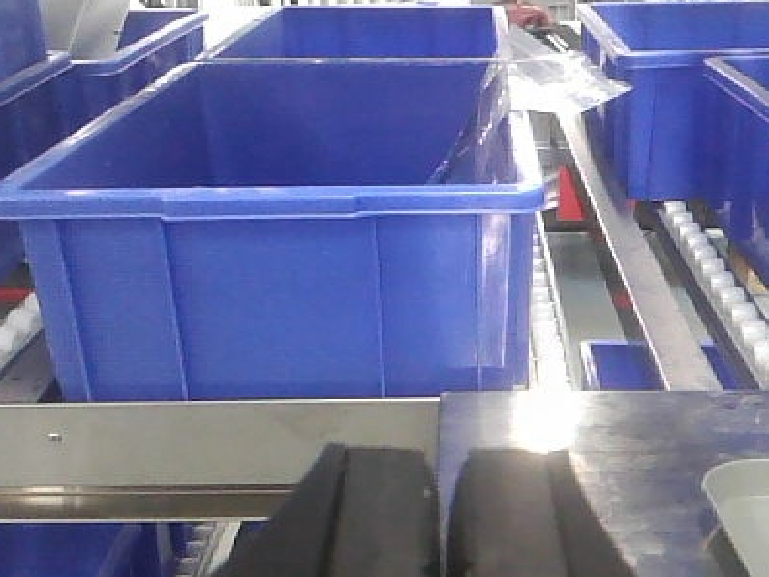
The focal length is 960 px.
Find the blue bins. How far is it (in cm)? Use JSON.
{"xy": [287, 237], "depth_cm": 59.9}
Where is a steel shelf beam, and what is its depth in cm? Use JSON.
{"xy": [113, 436], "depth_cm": 65.6}
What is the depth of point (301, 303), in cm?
62.0
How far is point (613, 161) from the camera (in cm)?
112.1
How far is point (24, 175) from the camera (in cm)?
64.1
